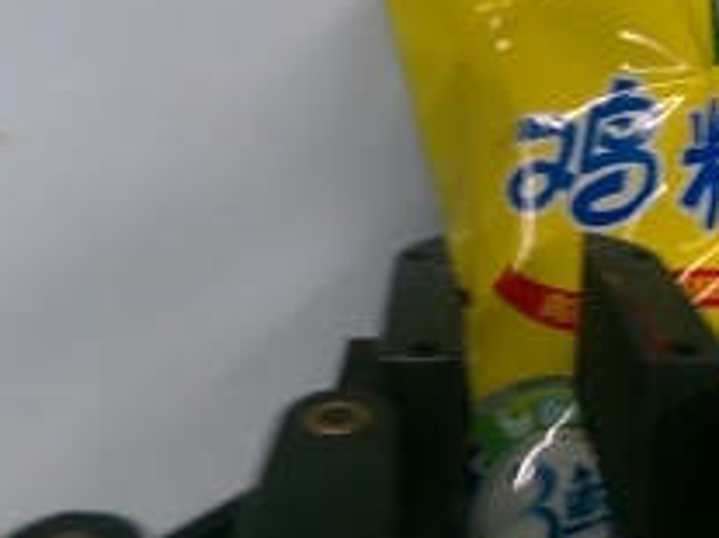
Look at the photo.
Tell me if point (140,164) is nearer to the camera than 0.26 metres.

Yes.

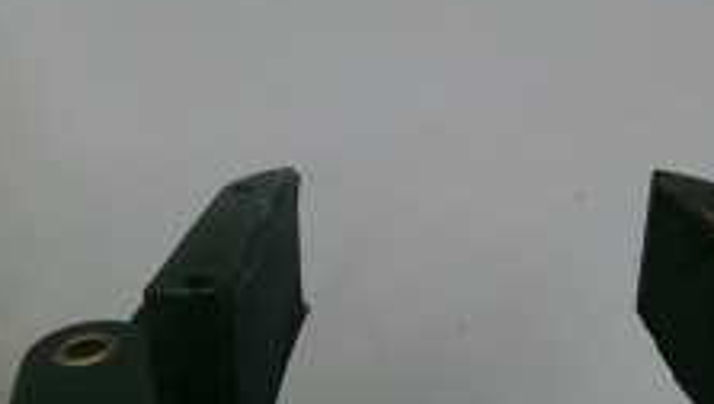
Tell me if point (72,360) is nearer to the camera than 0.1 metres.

Yes.

